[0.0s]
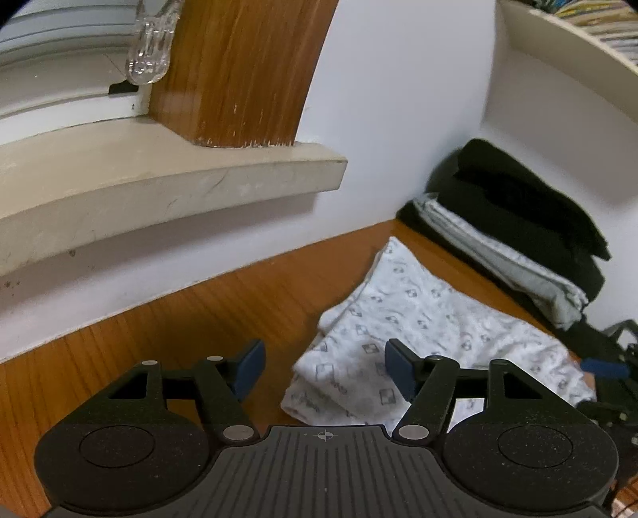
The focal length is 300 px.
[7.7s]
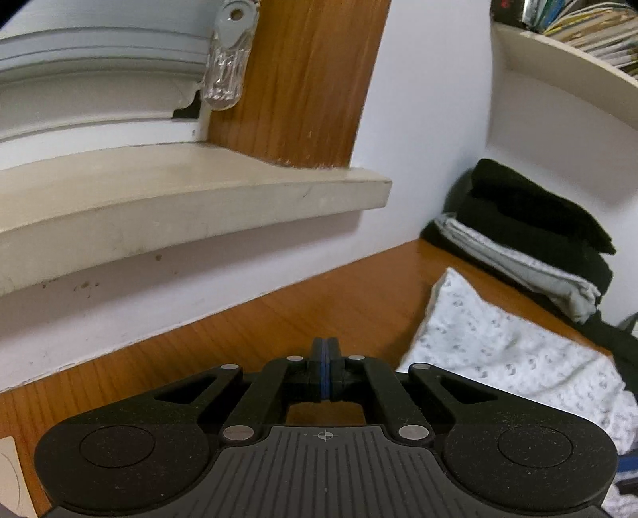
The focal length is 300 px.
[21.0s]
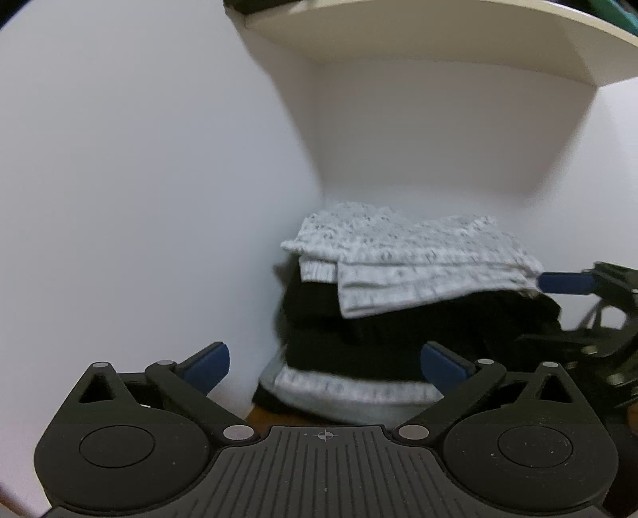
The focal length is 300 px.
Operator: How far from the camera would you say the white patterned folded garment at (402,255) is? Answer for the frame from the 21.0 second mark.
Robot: approximately 0.282 m
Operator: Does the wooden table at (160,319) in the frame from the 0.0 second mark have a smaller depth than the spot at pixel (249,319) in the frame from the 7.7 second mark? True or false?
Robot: true
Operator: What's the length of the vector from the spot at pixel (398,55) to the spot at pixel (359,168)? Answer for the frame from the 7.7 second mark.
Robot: approximately 0.132 m
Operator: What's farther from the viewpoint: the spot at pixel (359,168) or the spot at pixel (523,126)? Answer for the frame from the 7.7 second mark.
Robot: the spot at pixel (523,126)
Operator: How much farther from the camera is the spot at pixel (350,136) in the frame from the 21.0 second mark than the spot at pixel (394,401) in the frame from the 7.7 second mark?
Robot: 0.423 m
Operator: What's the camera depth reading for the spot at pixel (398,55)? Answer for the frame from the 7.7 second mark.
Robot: approximately 0.235 m
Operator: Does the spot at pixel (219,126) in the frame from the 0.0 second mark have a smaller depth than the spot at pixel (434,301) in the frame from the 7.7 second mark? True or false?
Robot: true
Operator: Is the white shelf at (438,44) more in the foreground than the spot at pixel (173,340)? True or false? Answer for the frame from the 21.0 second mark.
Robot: false
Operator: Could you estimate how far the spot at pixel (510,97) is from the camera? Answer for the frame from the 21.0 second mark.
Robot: approximately 0.372 m
